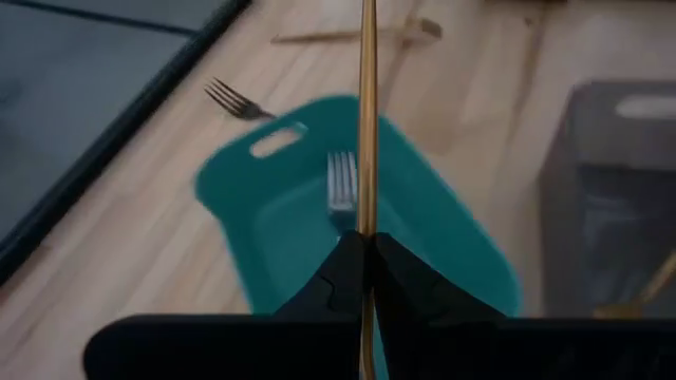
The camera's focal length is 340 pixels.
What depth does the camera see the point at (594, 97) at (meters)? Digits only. 0.231
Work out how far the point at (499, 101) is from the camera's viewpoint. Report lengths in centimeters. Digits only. 33.5
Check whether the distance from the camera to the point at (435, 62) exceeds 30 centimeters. yes
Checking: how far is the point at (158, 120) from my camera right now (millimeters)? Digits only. 406
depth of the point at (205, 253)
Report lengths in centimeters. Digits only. 30.3
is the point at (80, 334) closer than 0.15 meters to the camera no
